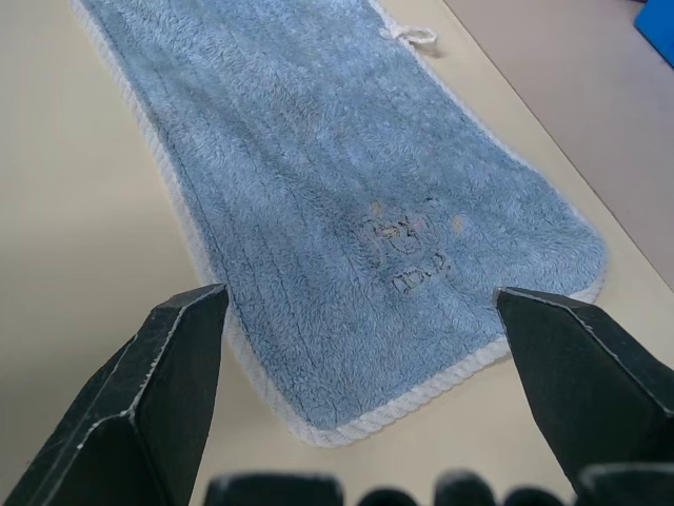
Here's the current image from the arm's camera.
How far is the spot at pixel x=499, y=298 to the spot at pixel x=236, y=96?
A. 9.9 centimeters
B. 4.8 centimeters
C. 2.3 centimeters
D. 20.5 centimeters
D. 20.5 centimeters
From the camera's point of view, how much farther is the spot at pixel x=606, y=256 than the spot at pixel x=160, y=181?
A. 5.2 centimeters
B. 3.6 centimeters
B. 3.6 centimeters
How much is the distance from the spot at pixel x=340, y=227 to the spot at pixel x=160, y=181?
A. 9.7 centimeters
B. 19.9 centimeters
A. 9.7 centimeters
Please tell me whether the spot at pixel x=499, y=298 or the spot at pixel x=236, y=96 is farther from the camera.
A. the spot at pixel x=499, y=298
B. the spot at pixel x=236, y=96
B. the spot at pixel x=236, y=96
